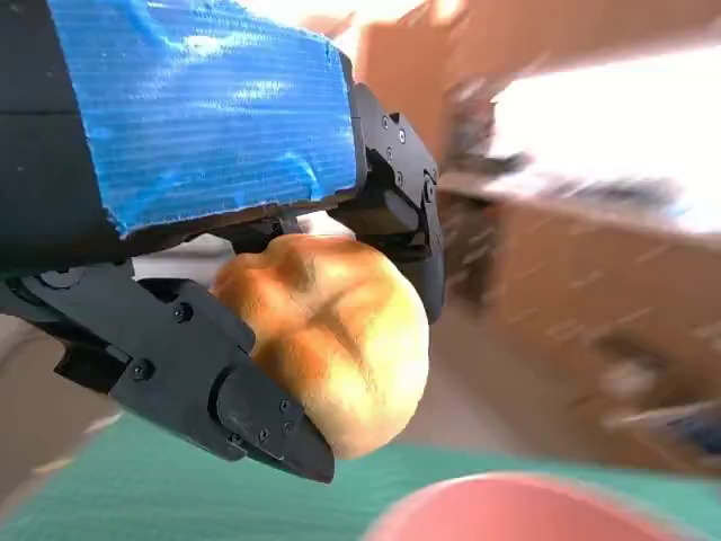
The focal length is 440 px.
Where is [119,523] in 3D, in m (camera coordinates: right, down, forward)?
(-0.165, 0.173, 0.302)

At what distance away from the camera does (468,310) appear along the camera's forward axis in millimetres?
3119

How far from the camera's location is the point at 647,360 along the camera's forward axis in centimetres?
160.5

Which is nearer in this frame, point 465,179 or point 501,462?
point 501,462

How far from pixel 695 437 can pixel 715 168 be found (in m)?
1.167

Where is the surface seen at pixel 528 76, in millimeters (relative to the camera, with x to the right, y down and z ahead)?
(980, -1139, 2533)

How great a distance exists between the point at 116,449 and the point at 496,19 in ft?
10.530

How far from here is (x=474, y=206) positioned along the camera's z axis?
3.029 meters

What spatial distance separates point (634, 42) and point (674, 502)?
84.38 inches

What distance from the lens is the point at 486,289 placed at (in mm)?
2881

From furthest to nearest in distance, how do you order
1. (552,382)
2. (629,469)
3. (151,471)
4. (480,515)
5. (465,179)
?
1. (465,179)
2. (552,382)
3. (629,469)
4. (151,471)
5. (480,515)

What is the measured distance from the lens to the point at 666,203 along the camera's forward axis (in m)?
2.060

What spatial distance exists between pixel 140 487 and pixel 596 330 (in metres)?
1.896

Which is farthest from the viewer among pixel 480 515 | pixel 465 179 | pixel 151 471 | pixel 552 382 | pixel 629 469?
pixel 465 179

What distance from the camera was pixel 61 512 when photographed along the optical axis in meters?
0.305

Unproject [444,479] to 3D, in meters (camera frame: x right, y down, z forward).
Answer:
(0.075, 0.182, 0.388)

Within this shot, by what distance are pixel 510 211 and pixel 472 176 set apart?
0.782 m

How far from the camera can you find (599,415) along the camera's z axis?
5.508ft

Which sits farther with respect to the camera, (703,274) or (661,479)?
(703,274)

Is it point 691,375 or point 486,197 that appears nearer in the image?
point 691,375

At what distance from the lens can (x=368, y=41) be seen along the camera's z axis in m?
3.269

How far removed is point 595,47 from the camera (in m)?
2.086

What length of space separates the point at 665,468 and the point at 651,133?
1.591 m
